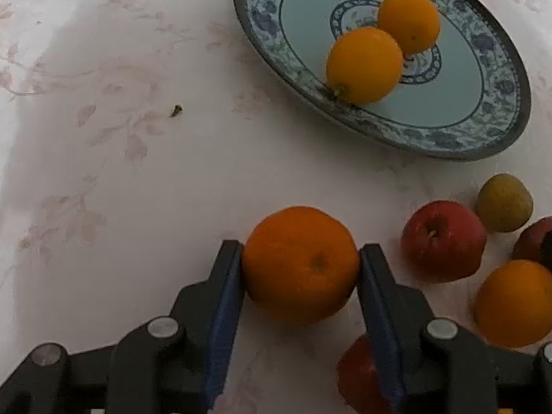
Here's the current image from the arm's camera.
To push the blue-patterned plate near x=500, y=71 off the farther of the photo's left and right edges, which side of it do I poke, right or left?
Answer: right
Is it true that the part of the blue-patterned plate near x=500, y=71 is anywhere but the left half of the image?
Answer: yes
